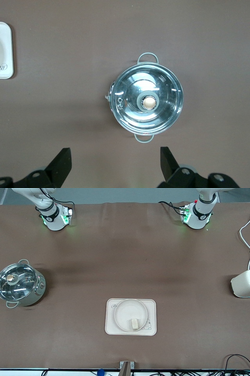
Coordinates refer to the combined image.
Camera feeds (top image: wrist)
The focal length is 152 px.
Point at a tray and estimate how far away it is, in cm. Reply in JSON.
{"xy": [4, 51], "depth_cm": 60.4}
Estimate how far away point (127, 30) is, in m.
0.605
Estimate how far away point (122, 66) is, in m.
0.620
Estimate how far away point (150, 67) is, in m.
0.514
